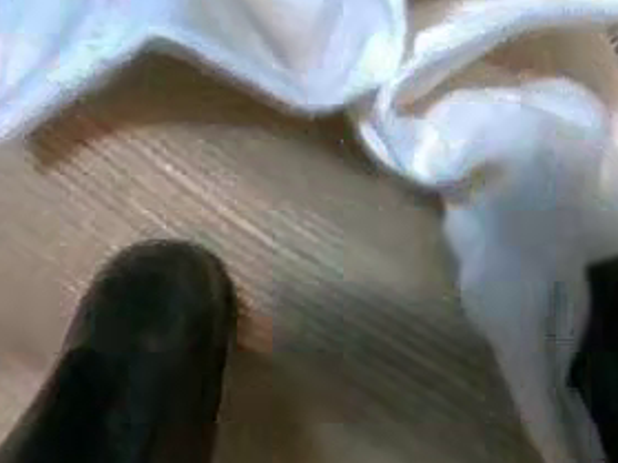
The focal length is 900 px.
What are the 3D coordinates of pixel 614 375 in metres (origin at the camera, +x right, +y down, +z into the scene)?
(0.029, 0.014, 0.084)

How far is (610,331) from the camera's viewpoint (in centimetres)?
8.6

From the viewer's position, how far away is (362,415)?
0.106 metres

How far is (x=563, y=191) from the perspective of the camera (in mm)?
92

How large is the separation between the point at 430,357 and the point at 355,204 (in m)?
0.020

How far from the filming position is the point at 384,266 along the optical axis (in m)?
0.104

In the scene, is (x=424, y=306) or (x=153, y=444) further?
(x=424, y=306)

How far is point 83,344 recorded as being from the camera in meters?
0.077

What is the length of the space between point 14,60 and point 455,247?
58 mm

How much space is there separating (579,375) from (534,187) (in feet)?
0.065

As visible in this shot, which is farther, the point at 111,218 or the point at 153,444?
the point at 111,218

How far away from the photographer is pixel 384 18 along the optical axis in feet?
0.320

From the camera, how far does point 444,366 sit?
10.3 cm

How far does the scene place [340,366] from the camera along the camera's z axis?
0.107 metres

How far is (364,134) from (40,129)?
0.140 ft

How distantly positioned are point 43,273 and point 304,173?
0.035 metres

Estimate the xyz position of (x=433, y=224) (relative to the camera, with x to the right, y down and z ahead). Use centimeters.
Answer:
(1.4, -0.1, 10.3)

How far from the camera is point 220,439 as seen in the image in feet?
0.345

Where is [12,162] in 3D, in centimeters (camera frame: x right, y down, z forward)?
(-3.8, -0.9, 11.6)
